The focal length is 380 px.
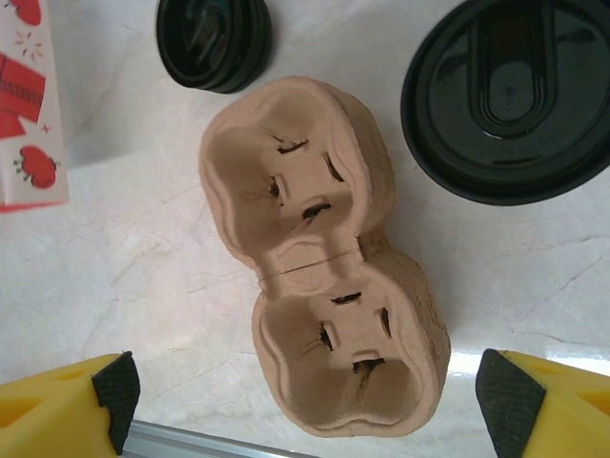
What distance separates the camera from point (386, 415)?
0.207 metres

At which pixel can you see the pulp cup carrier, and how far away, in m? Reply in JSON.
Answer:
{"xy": [319, 258], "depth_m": 0.211}

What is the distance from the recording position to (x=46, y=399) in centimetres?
6.8

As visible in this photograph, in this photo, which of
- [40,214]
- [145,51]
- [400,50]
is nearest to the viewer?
[400,50]

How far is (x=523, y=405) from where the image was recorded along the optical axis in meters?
0.075

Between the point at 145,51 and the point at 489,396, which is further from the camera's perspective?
the point at 145,51

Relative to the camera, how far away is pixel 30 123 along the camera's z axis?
0.322m

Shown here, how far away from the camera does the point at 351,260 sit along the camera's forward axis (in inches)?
8.09

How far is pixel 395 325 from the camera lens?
0.655 ft

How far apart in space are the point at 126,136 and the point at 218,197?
0.799 ft

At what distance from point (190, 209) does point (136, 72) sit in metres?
0.163

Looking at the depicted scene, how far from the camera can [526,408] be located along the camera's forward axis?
0.074 meters

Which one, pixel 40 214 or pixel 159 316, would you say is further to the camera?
pixel 40 214

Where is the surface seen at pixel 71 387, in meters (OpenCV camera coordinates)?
(-0.044, 0.030, 0.071)

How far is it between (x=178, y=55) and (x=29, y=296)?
0.453 metres

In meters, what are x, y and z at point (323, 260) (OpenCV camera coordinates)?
(0.013, 0.017, 0.211)

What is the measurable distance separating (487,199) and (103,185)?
1.403 ft

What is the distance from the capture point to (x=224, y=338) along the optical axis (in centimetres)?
37.8
